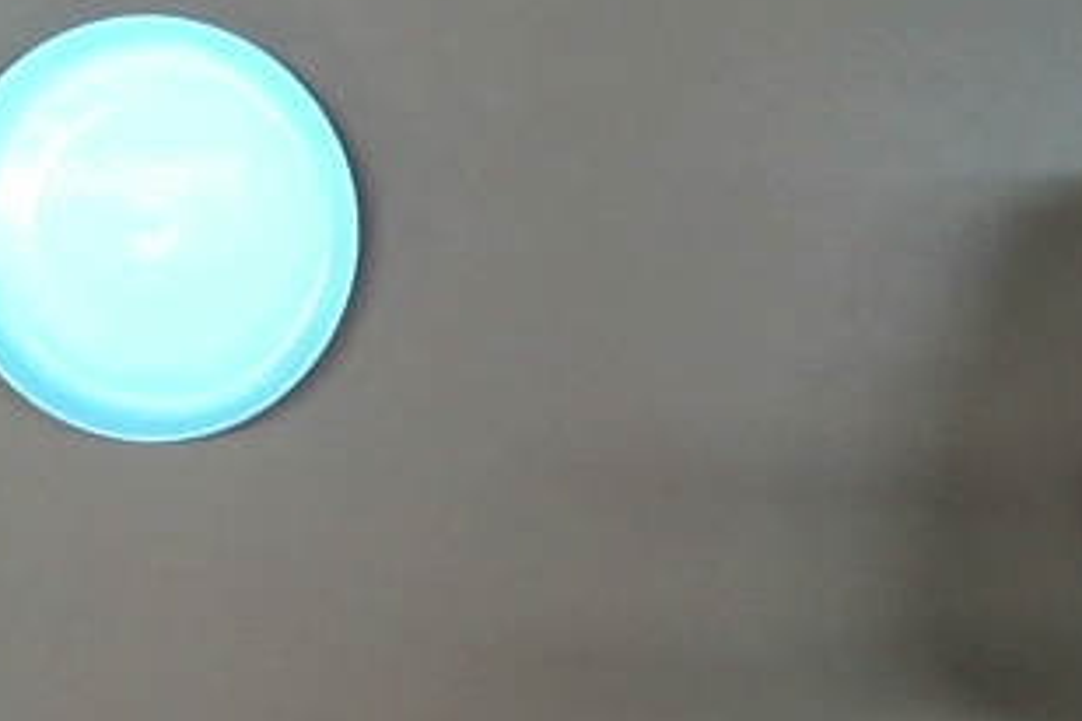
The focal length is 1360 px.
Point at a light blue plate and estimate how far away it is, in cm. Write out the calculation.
Location: (148, 190)
Edges: (148, 15), (148, 439)
Span in pixels = 439 - 15 = 424 px
Actual span ~ 18.5 cm
Depth = focal length * actual span / span in pixels = 1360 * 18.5 / 424 = 59.3 cm
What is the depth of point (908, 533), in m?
0.63
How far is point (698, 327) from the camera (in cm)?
61.7
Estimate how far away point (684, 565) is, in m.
0.64
